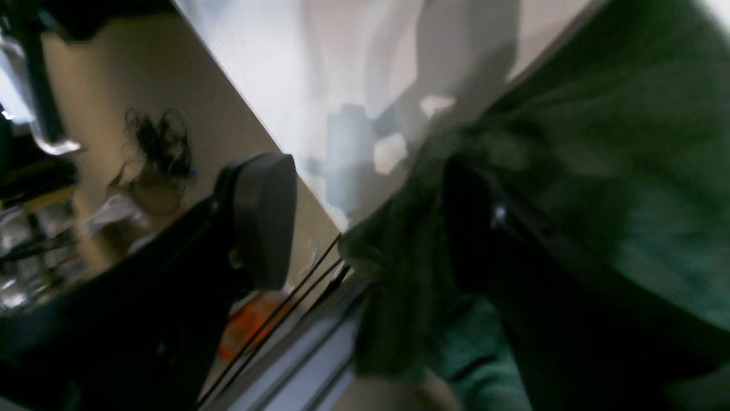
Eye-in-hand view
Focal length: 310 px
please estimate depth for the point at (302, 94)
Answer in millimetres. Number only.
183

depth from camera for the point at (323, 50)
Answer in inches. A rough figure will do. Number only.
6

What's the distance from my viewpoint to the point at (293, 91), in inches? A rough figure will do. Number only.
7

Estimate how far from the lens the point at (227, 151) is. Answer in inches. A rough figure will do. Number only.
56

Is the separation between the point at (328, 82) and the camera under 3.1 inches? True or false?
False

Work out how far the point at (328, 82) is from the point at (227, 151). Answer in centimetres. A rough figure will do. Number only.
139

